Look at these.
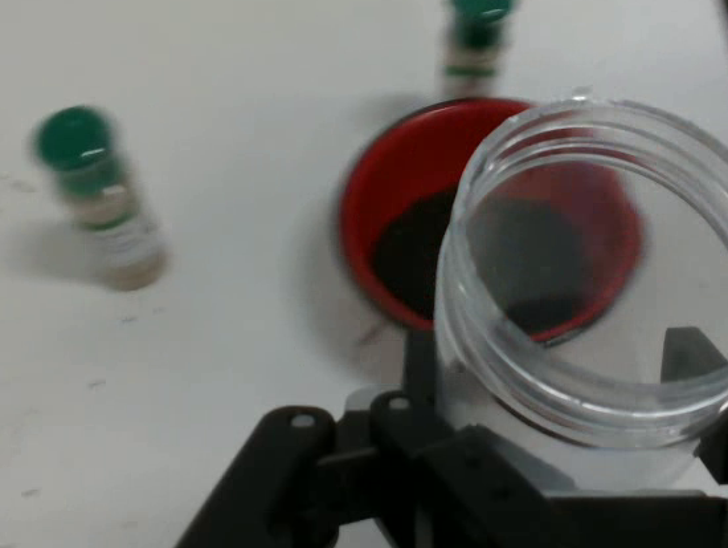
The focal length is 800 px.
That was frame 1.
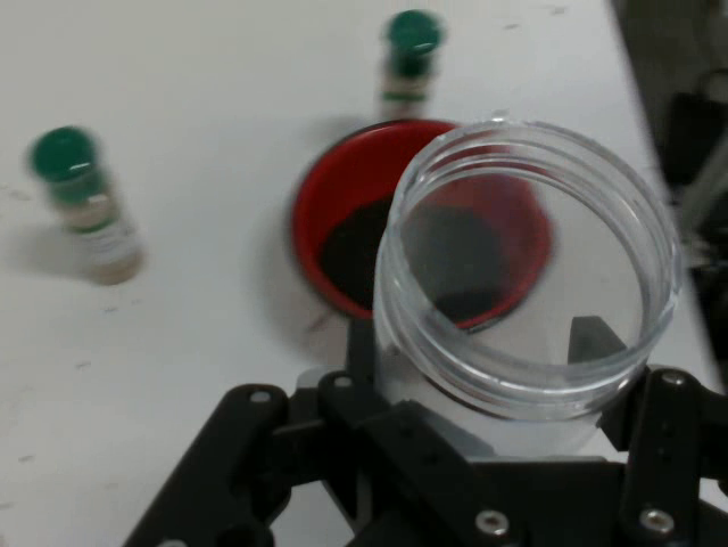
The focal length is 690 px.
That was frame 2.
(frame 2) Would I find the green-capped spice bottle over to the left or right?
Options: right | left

left

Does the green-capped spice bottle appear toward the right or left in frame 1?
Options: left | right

left

